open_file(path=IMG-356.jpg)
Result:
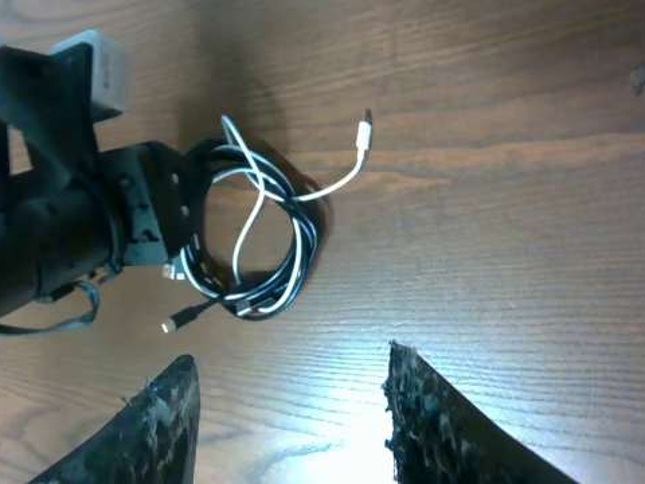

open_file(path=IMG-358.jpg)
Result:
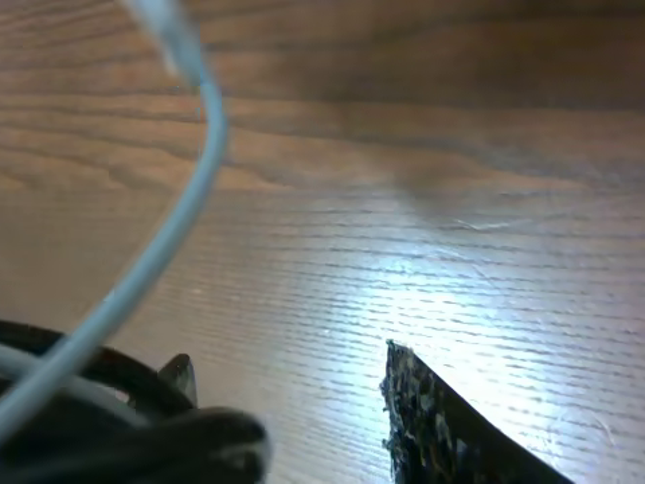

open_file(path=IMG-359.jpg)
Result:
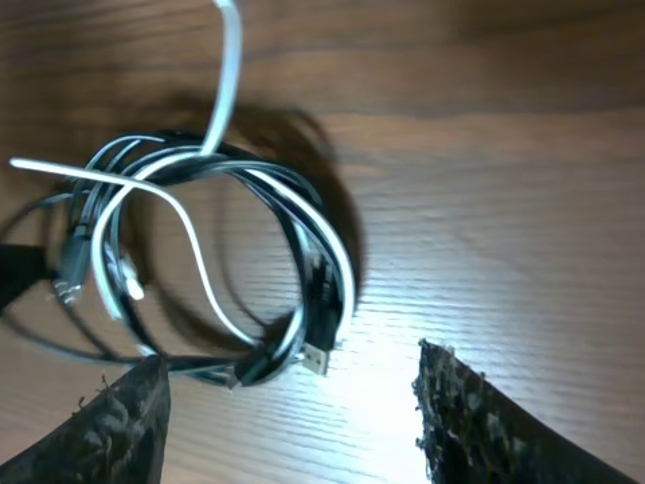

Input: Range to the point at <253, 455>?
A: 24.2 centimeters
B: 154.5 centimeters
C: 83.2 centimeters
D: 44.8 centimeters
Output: A
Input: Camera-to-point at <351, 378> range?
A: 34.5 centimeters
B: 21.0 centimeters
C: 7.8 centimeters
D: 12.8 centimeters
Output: B
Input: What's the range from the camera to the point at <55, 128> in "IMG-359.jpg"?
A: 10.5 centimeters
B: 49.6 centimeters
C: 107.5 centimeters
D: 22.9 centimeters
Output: D
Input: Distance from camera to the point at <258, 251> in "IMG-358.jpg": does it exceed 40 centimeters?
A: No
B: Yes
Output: A
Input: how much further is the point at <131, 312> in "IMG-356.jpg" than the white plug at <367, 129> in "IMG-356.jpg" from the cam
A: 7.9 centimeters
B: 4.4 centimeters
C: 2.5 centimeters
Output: A
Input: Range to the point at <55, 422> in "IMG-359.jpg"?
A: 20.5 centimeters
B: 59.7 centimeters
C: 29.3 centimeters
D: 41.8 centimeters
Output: C
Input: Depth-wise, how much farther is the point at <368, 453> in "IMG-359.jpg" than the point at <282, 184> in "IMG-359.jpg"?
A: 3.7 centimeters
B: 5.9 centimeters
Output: A
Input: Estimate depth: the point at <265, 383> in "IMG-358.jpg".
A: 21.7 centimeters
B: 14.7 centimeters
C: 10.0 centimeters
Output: A
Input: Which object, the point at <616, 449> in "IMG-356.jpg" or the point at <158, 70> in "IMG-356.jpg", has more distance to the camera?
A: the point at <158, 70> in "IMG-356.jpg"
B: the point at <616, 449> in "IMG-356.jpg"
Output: A
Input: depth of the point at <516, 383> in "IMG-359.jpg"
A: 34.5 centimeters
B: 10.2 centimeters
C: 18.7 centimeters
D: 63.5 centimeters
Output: C
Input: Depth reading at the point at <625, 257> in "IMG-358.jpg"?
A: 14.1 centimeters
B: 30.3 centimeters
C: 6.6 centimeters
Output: A
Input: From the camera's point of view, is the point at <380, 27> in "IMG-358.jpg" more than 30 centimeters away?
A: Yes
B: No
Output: B
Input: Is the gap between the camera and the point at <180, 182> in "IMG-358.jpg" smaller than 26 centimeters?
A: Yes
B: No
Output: A
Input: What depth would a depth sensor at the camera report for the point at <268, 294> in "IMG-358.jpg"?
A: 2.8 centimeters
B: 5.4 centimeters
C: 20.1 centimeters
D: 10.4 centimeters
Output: C
